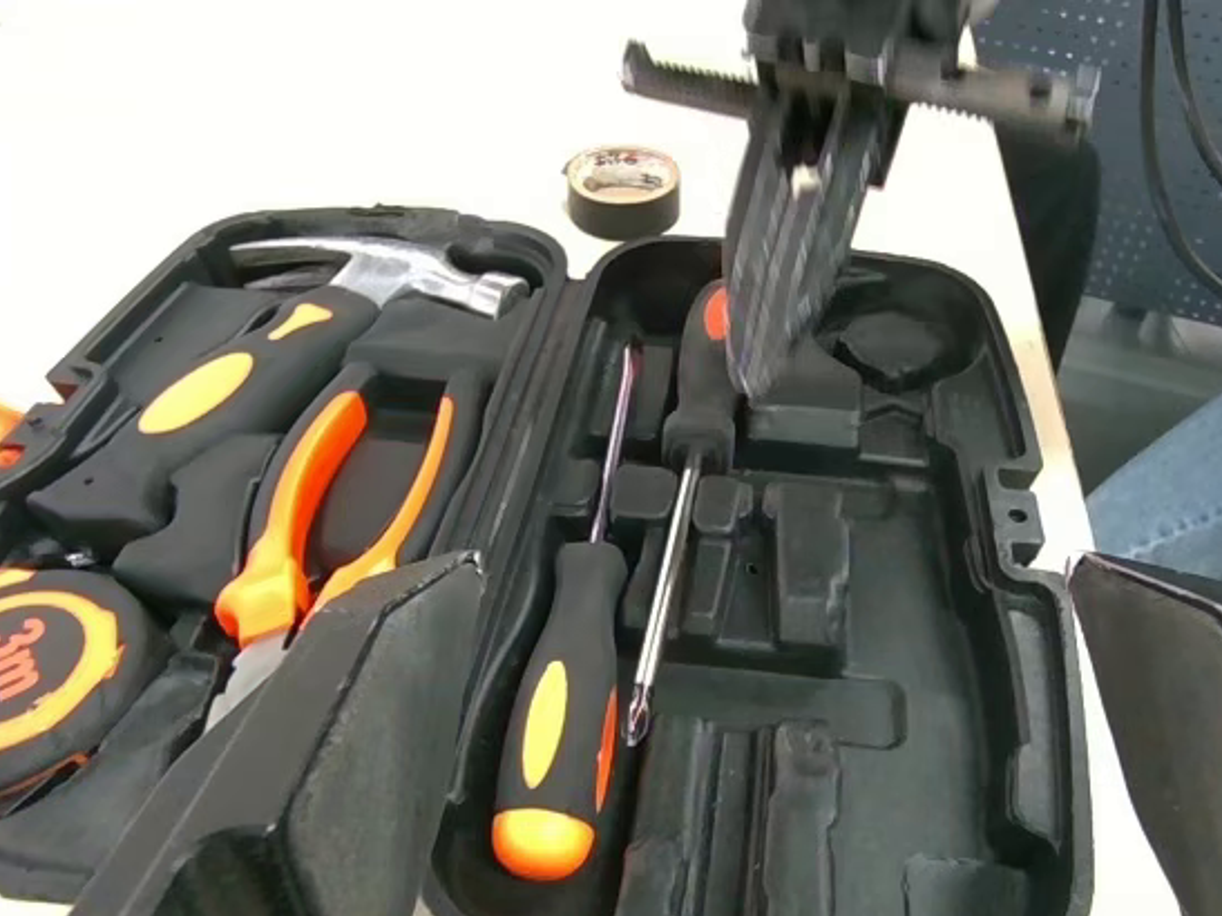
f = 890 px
Input: Judging by the image, how wide do you think the orange-and-black handle is, in mm? Reply in plain English.
Output: The physical width of the orange-and-black handle comes out to 23 mm.
Input: In terms of distance to the camera, which is greater: the dark tape roll or the orange-and-black handle? Reply in plain English.
Output: From the camera's viewpoint, the farther of the dark tape roll and the orange-and-black handle is the dark tape roll.
Input: In the actual world, the orange-and-black handle is how far from the dark tape roll, in mm? Reply in plain English.
Output: Measured point to point, the orange-and-black handle and the dark tape roll are 267 mm apart.
